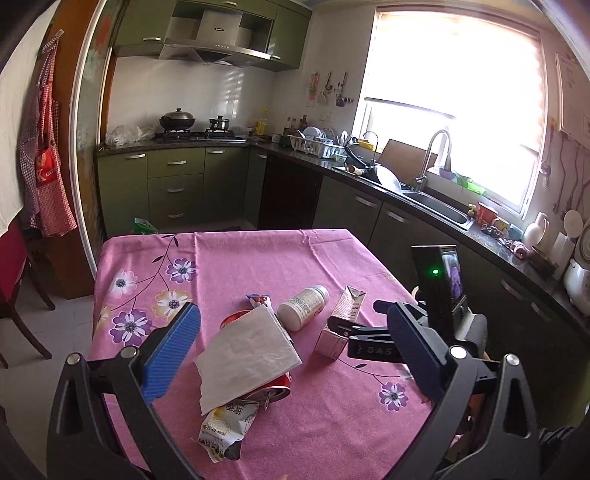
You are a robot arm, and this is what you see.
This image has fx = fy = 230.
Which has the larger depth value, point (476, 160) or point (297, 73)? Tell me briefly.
Point (297, 73) is further.
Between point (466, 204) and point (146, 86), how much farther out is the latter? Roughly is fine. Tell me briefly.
Something like 27 cm.
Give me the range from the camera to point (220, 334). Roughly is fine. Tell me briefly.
Point (220, 334) sits about 25 cm away.
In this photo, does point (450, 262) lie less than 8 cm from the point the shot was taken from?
no
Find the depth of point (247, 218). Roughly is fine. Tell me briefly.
That's 206 cm.
